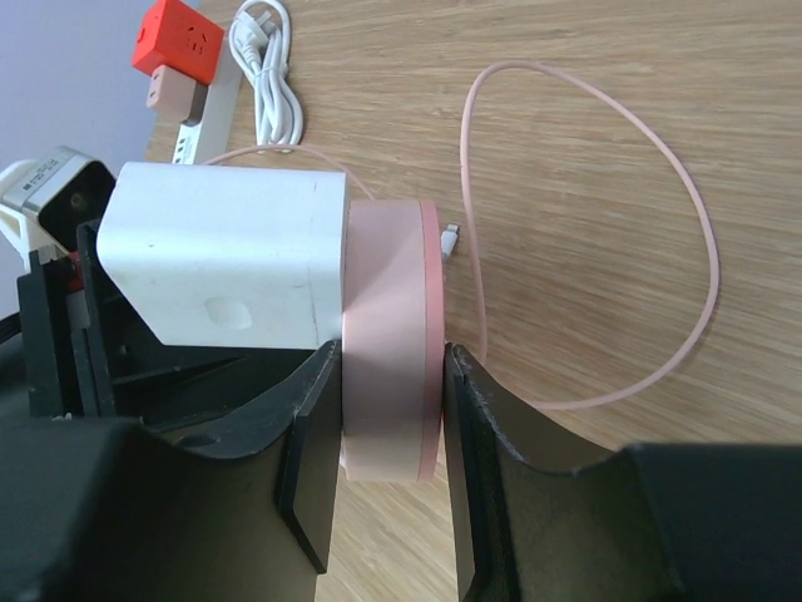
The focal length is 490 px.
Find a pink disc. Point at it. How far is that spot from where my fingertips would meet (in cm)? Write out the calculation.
Where the fingertips would meet: at (393, 359), depth ≈ 14.9 cm
Pink disc: at (394, 314), depth ≈ 13.2 cm
Ahead = object depth - fingertip depth = 13.2 - 14.9 = -1.7 cm
Right of the fingertips ≈ 0.0 cm
Down from the fingertips ≈ -1.4 cm
Straight-line distance = √(ahead² + right² + down²) = √((-1.7)² + 0.0² + (-1.4)²) = 2.2 cm
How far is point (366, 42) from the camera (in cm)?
38.6
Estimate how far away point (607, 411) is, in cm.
21.4
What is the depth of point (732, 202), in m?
0.199
